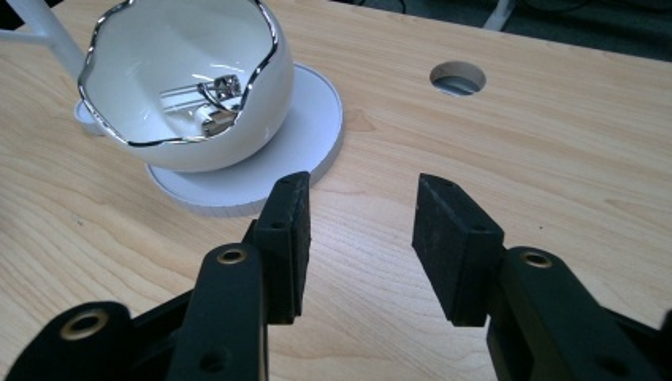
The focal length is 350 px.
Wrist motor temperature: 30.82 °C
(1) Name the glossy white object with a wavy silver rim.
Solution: a bowl
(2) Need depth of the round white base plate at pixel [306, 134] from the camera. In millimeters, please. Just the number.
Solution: 277
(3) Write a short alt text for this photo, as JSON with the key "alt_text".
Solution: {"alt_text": "A black robot gripper over a wooden desk, with a silver-rimmed white vessel holding small metallic items at the upper left."}
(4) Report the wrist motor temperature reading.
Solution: 30.82 °C
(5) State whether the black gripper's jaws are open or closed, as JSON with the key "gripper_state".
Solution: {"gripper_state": "open"}
